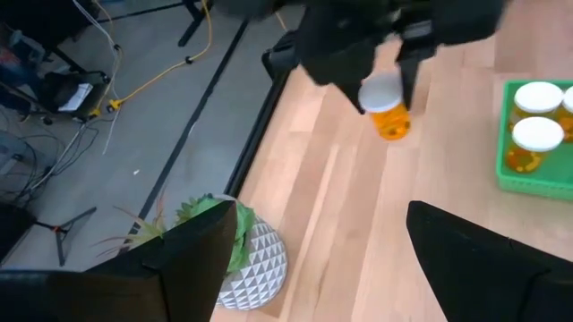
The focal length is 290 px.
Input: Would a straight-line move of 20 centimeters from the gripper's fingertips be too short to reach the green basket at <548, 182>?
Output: Yes
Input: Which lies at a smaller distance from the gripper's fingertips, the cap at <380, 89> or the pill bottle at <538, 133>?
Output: The cap
